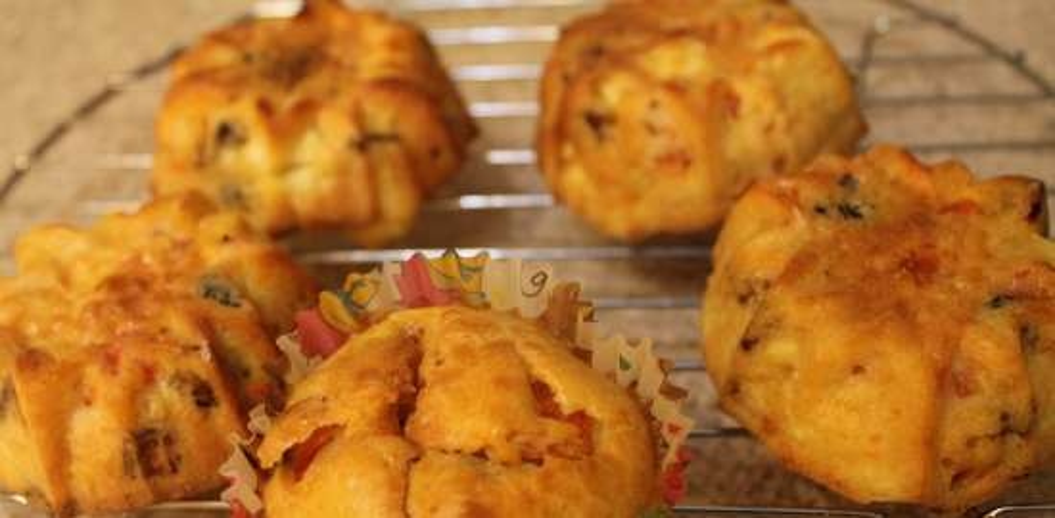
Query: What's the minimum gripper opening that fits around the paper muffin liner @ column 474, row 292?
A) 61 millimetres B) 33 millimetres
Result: A
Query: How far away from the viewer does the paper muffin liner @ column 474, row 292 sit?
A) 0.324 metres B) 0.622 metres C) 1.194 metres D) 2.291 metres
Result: A
